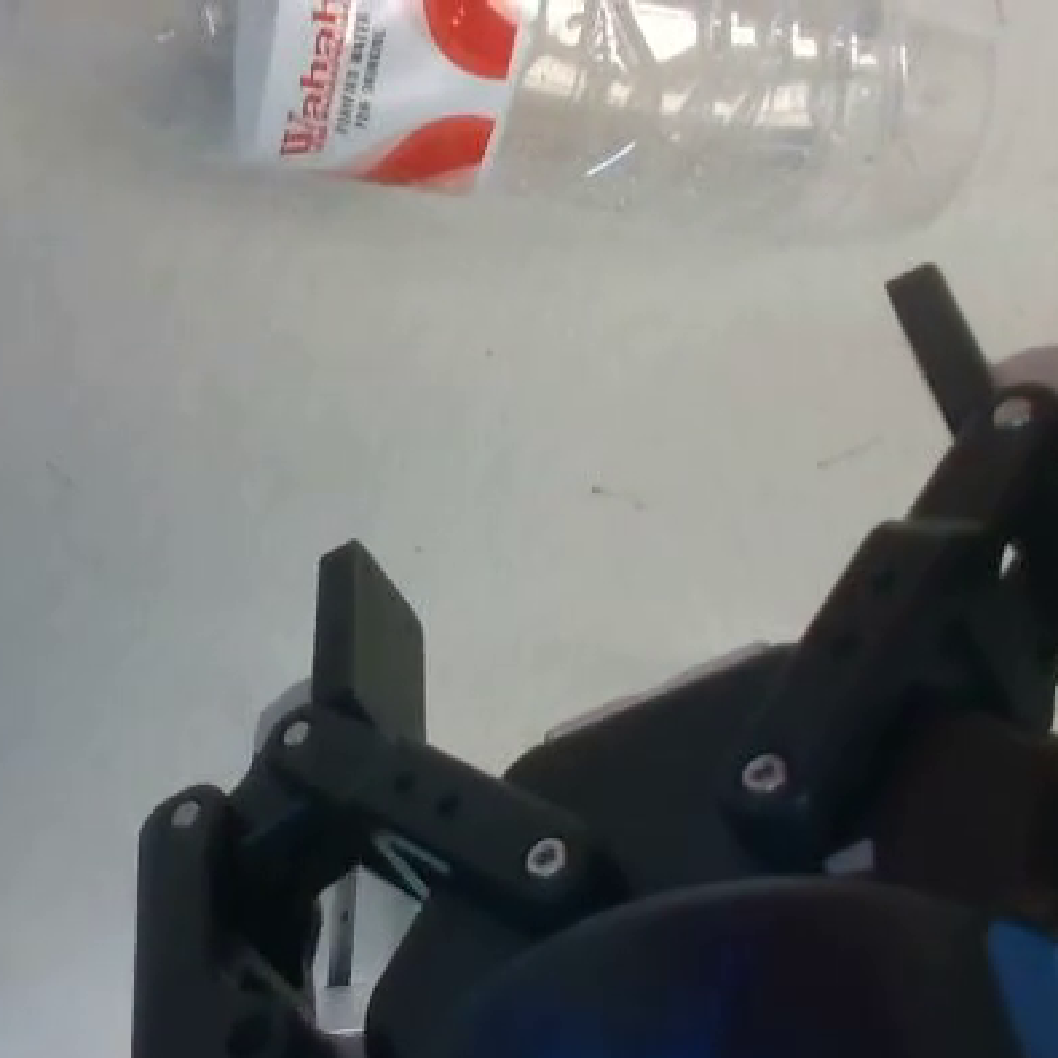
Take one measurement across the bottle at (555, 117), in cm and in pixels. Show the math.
Physical size ≈ 15.8 cm
Edges: (234, 117), (987, 117)
Apparent size = 987 − 234 = 753 px
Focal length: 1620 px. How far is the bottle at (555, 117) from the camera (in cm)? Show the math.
Distance = focal length × physical size ÷ apparent size = 1620 × 15.8 ÷ 753 = 34.0 cm
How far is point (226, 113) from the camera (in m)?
0.381
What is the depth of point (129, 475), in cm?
44.6
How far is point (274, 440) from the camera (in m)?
0.446
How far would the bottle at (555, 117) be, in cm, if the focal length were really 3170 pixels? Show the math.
Distance = focal length × physical size ÷ apparent size = 3170 × 15.8 ÷ 753 = 66.5 cm
